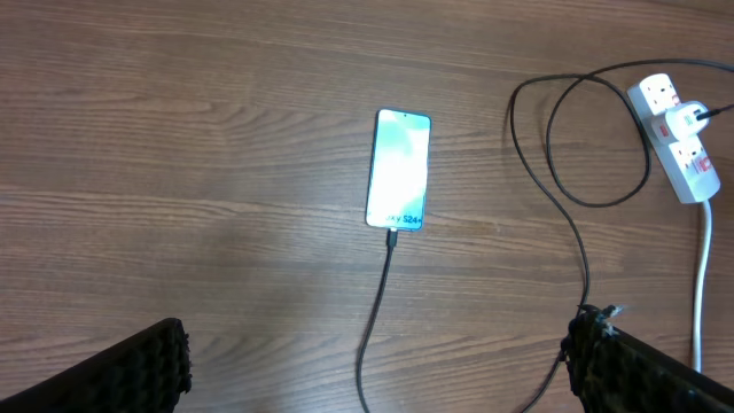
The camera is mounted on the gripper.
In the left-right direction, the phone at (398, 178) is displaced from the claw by 40 millimetres right.
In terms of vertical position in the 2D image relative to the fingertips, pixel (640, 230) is further up.
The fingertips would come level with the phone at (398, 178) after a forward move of 386 millimetres.
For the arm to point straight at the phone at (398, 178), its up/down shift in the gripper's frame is 110 millimetres down.
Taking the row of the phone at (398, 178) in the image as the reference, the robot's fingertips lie below it.
